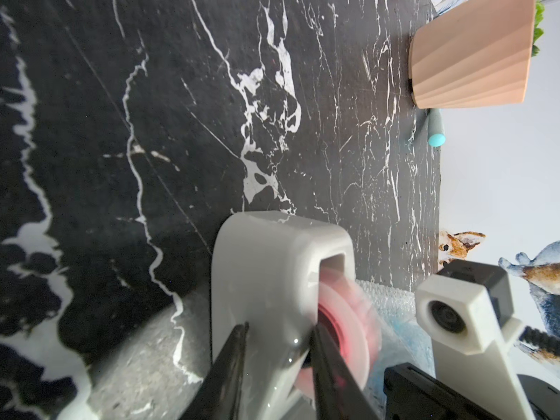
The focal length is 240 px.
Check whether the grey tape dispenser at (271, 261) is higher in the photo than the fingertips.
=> Yes.
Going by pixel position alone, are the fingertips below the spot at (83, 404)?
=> No.
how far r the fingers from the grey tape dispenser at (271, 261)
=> It measures 3.0 centimeters.
